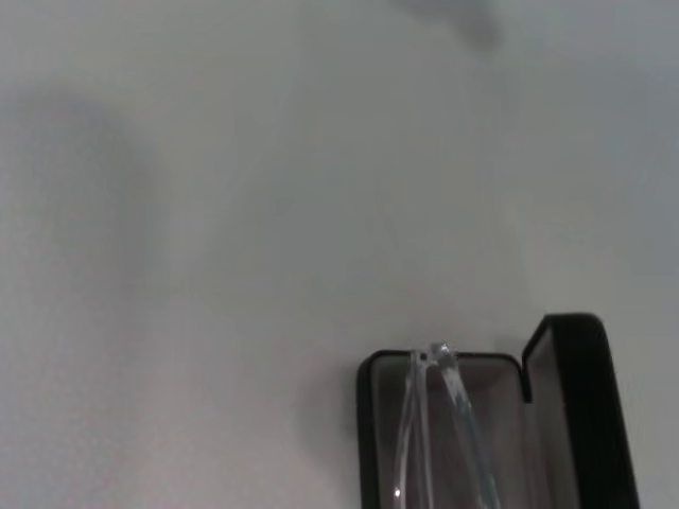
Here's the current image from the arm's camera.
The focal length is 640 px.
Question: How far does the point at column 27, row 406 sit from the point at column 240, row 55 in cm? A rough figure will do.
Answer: Roughly 17 centimeters in a straight line.

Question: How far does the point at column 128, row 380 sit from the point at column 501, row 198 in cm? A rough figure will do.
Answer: Roughly 19 centimeters in a straight line.

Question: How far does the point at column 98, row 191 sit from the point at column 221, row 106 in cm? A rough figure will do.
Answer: Roughly 7 centimeters in a straight line.

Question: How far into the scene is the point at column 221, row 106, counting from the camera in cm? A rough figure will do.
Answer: Approximately 28 centimeters.

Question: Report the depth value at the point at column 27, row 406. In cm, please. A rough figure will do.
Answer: It's about 21 centimeters away.

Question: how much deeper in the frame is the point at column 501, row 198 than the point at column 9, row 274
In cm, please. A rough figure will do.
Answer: Estimated 8 centimeters.

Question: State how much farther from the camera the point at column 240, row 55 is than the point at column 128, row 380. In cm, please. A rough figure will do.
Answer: 7 centimeters.

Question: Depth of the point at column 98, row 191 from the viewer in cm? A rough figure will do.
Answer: It's roughly 25 centimeters from the lens.

